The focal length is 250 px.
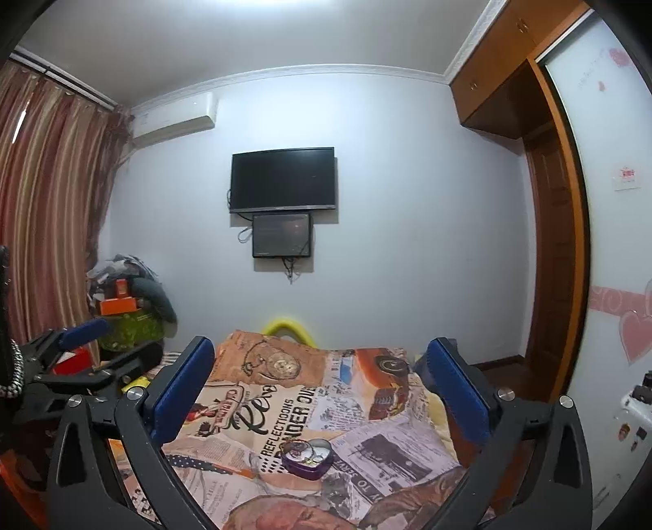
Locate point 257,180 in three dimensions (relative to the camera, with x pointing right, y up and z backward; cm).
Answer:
(-40.6, 60.4, -160.2)

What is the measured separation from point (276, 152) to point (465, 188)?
55.75 inches

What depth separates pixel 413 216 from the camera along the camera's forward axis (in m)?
1.640

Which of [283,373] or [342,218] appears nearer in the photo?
[283,373]

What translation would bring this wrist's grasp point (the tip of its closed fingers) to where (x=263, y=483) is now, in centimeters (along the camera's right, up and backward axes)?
(-9.5, -33.3, -18.2)

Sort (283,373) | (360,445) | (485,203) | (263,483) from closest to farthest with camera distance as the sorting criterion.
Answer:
(263,483) < (360,445) < (283,373) < (485,203)

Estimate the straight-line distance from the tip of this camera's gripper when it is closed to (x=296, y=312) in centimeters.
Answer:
161.4

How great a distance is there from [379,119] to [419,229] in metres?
0.879

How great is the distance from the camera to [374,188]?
64.61 inches

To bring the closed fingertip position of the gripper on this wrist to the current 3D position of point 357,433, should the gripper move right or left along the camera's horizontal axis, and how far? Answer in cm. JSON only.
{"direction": "right", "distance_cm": 9.0}

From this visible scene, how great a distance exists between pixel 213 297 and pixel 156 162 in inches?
50.70

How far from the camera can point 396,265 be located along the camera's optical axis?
166.5 cm

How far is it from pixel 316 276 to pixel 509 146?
81.73 inches

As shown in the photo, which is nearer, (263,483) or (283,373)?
(263,483)

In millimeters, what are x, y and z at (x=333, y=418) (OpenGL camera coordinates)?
(40, -368, -543)

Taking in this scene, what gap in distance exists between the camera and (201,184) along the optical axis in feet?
5.554

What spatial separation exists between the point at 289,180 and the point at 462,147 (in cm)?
138.7

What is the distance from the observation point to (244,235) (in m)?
1.701

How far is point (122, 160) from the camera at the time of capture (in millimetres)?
1703

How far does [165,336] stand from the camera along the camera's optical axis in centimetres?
177.5

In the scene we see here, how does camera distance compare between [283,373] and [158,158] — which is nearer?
[283,373]

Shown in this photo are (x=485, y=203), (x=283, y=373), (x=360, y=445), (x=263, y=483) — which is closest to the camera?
(x=263, y=483)

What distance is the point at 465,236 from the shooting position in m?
1.630

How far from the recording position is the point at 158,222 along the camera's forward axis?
172.3 centimetres

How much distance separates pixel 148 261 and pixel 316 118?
5.712ft

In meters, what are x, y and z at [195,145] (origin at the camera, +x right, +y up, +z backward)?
(-0.980, 0.999, -1.678)

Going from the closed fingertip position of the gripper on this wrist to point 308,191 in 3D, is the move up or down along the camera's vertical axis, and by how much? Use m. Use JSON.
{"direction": "up", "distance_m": 0.547}
